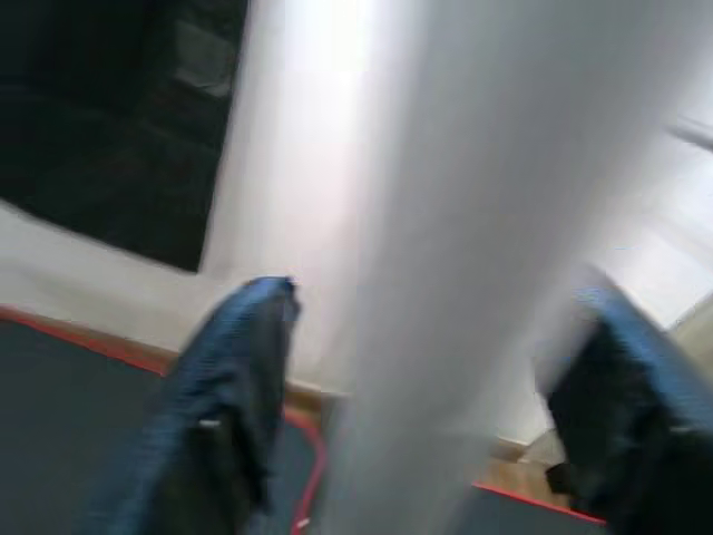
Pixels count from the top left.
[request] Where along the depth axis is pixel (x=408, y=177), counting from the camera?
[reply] About 2.5 inches
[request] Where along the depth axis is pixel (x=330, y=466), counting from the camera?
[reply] About 3.1 inches
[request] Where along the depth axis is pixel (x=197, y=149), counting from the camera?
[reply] About 19.1 inches
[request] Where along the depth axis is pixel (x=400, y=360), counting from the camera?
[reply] About 2.6 inches
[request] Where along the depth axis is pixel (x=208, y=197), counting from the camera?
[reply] About 20.5 inches
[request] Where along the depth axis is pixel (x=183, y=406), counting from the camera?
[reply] About 2.4 inches
